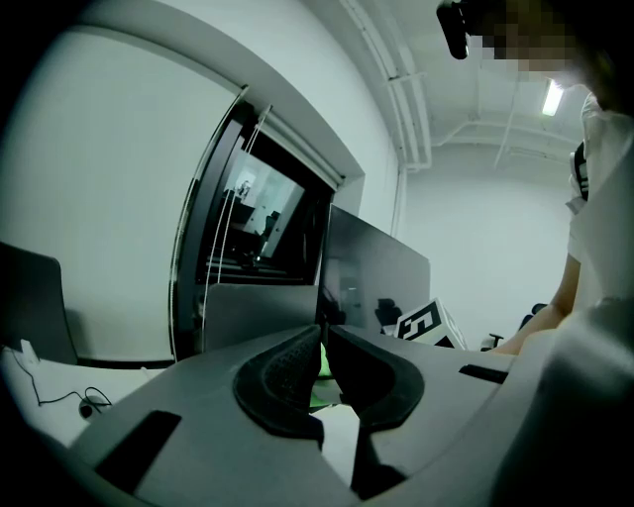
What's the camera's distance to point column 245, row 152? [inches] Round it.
approx. 28 inches
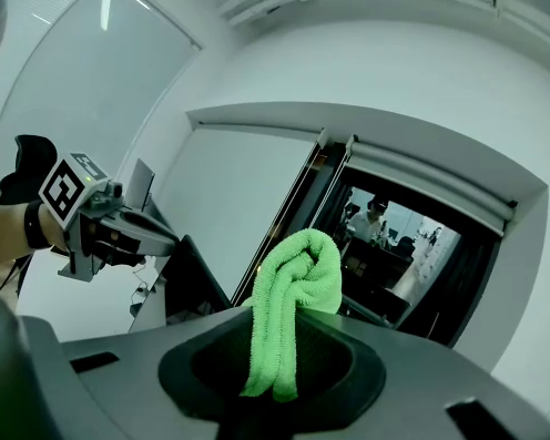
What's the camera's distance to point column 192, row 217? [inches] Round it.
approx. 40 inches
